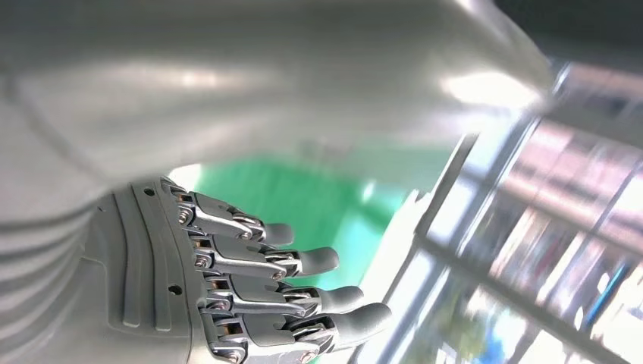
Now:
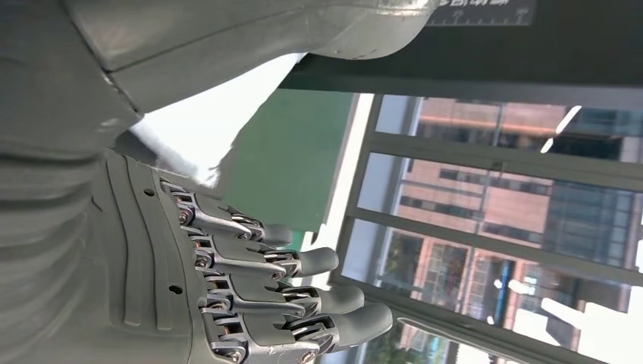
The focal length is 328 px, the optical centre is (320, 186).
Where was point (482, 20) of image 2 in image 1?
out of view
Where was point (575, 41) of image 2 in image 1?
out of view
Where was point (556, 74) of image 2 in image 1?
out of view
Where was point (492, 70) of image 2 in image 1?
out of view
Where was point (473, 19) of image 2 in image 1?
out of view
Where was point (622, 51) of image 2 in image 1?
out of view
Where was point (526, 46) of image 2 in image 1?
out of view
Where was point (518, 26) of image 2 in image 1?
out of view
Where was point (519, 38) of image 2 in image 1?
out of view
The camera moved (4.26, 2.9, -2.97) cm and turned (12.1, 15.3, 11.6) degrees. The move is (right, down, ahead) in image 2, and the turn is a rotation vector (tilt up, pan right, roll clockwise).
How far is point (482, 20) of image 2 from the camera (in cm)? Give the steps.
Same point in image 1: out of view, so can't triangulate
Depth by eye: about 25.7 cm
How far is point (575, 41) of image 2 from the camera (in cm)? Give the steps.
Same point in image 1: out of view, so can't triangulate
Depth by eye: about 22.8 cm
